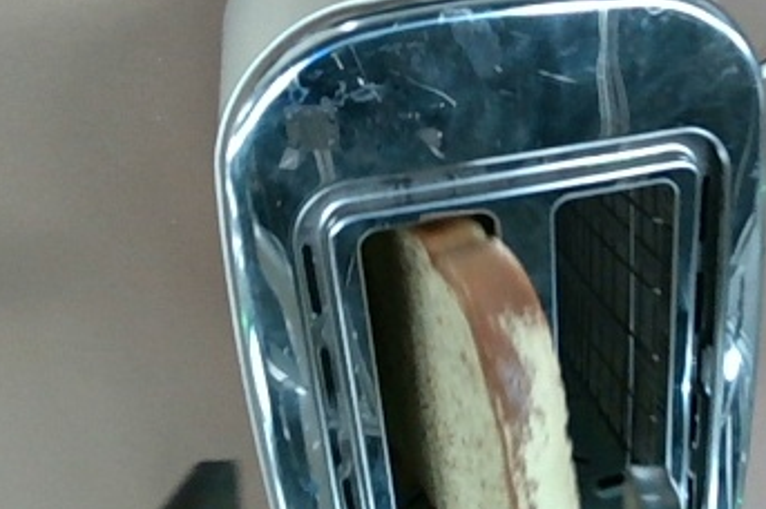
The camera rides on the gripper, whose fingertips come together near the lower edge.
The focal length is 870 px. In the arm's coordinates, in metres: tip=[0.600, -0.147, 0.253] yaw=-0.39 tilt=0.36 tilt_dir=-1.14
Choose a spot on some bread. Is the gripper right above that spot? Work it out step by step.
Bread: pixel (487, 409)
Spot straight below the gripper: (378, 317)
Error right in the picture ≈ 0.023 m
Error up in the picture ≈ -0.016 m
Picture right, in the arm's axes = (cos(yaw), sin(yaw)) = (cos(-0.39), sin(-0.39)) = (0.925, -0.380)
Picture up, in the arm's axes = (-sin(yaw), cos(yaw)) = (0.380, 0.925)
Move = error right × picture right + error up × picture up = 0.023 × (0.925, -0.380) + (-0.016) × (0.380, 0.925) = (0.015, -0.024) m
New position = tip + move = (0.600, -0.147) + (0.015, -0.024) = (0.615, -0.171) m
Distance to move = √(0.015² + (-0.024)²) = 0.028 m
Lined up (within 0.02 m)? 0.028 ≥ 0.02, so no
